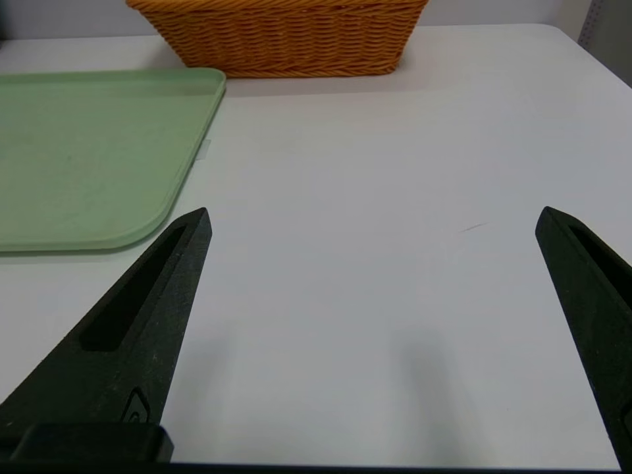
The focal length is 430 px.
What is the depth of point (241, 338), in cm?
21.4
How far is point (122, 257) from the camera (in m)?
0.259
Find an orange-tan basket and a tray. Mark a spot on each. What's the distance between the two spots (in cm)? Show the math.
Orange-tan basket: at (280, 39), depth ≈ 41.6 cm
Tray: at (41, 152), depth ≈ 34.9 cm
Difference in the image plane ≈ 22.5 cm
Depth difference = 41.6 - 34.9 = 6.7 cm
Total distance = sqrt(difference in the image plane^2 + depth difference^2) = sqrt(22.5^2 + 6.7^2) = 23.5 cm
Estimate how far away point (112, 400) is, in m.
0.066
